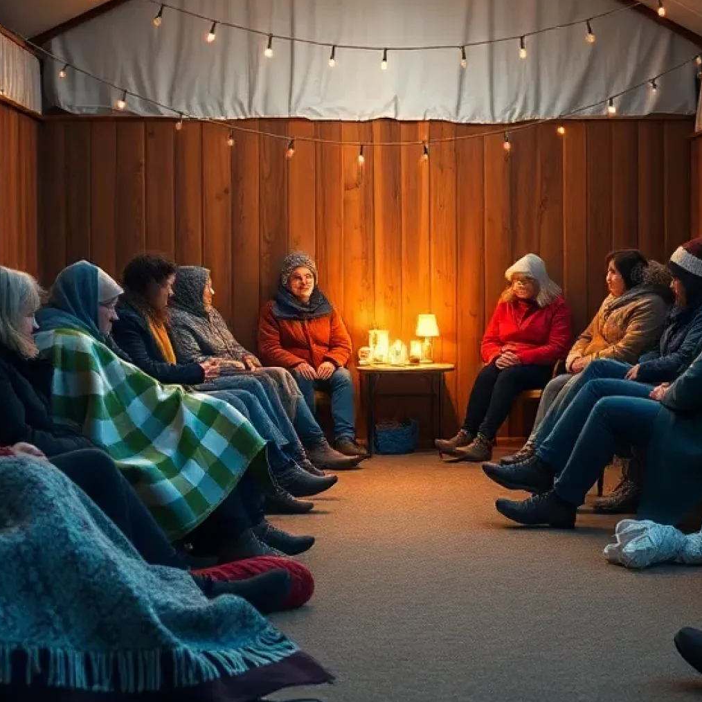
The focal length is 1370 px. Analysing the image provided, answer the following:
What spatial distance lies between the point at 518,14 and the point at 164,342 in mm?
3492

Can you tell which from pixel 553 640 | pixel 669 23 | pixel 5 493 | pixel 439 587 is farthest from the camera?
pixel 669 23

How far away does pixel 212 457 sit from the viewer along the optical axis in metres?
4.72

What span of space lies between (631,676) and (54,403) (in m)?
2.29

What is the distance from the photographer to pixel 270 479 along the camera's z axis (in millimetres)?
5013

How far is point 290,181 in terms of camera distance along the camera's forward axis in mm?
8556

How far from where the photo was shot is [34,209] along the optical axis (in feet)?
27.6

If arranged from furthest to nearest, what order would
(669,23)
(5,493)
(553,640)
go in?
(669,23)
(553,640)
(5,493)

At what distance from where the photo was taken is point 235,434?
481 centimetres

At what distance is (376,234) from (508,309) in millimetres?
1002

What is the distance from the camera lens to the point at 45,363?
4445 millimetres

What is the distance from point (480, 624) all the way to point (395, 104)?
16.7ft

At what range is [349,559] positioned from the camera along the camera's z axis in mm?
5049

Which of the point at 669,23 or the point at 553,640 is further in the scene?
the point at 669,23

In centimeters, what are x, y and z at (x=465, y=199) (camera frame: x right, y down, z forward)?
(72, -95, 860)

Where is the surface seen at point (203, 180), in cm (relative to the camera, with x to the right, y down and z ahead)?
(-92, -106, 855)

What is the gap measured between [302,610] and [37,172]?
4953 millimetres

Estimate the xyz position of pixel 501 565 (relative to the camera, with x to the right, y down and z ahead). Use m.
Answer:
(0.54, 0.76, 4.93)

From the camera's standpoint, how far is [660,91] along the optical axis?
8474mm

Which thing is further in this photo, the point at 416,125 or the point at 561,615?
the point at 416,125

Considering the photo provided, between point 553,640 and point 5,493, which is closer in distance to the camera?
point 5,493

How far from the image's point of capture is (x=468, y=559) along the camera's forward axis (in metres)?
5.02

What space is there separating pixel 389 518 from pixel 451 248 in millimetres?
3000
